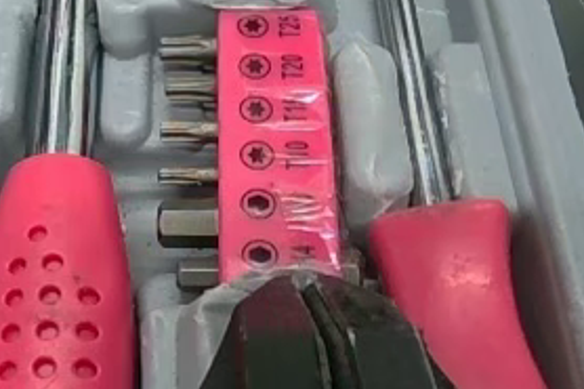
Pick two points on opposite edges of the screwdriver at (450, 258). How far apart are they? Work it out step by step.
Real span ≈ 1.7 cm
Edge pixels: (382, 277), (510, 243)
Span in pixels = √((510 − 382)² + (277 − 243)²) = 132 px
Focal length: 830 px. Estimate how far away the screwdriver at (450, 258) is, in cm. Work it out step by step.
Depth = focal length × real span / span in pixels = 830 × 1.7 / 132 = 10.7 cm
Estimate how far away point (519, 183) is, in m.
0.114
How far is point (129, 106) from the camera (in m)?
0.123
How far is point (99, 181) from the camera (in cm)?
10.9
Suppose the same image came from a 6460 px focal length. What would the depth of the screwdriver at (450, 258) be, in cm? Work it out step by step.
Depth = focal length × real span / span in pixels = 6460 × 1.7 / 132 = 83.2 cm
